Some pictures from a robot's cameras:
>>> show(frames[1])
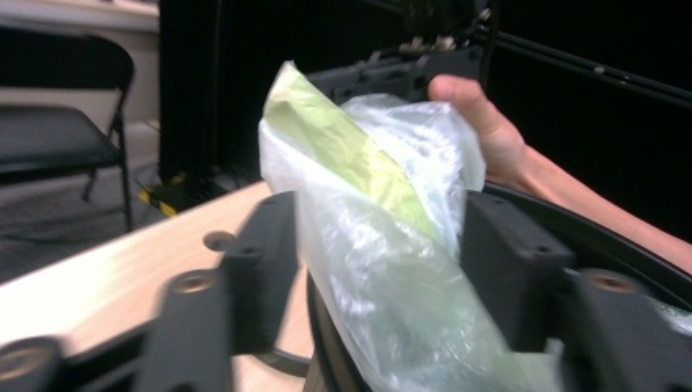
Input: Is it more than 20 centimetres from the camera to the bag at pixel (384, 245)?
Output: Nope
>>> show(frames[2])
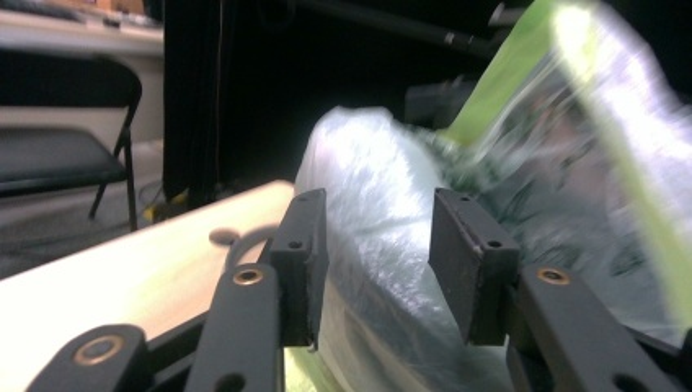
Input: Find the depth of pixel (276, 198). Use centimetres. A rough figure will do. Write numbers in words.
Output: Seventy-one centimetres
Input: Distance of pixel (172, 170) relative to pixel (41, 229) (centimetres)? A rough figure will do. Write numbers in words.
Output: Fifty-one centimetres
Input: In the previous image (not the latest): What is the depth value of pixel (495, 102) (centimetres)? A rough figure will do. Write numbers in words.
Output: One hundred nine centimetres
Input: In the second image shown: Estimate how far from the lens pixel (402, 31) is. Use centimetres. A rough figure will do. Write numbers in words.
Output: One hundred sixteen centimetres
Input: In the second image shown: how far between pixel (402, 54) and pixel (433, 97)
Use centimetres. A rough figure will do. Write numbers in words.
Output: Ninety-nine centimetres
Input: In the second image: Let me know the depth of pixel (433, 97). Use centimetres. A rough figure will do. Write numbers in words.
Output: Thirty centimetres
